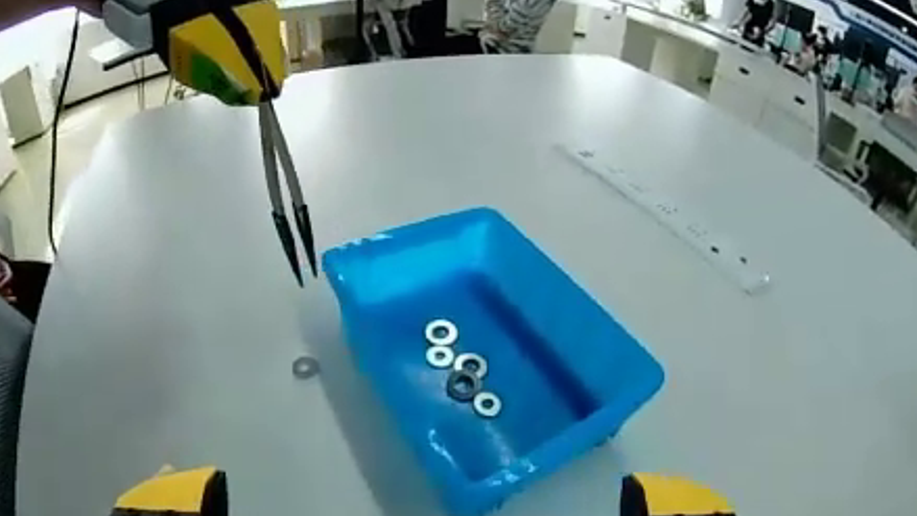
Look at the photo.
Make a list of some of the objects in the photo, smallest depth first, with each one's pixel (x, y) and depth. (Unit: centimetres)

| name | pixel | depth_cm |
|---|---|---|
| metal washer | [487, 404] | 23.8 |
| metal washer | [462, 387] | 24.7 |
| metal washer | [443, 333] | 27.6 |
| white power strip | [730, 260] | 35.4 |

